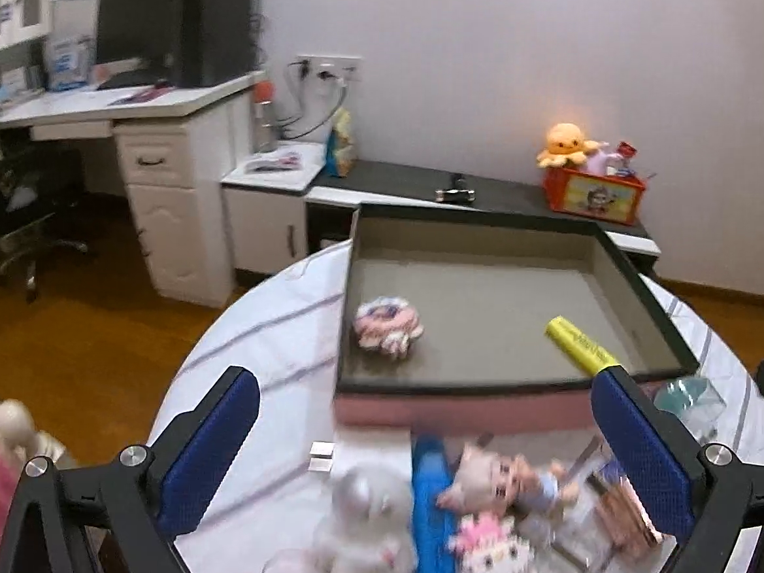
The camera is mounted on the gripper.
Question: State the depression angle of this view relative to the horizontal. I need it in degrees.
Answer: 38

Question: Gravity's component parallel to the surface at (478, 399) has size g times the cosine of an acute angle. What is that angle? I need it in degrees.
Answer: 5

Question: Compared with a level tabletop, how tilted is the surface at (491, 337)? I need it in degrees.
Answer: 2

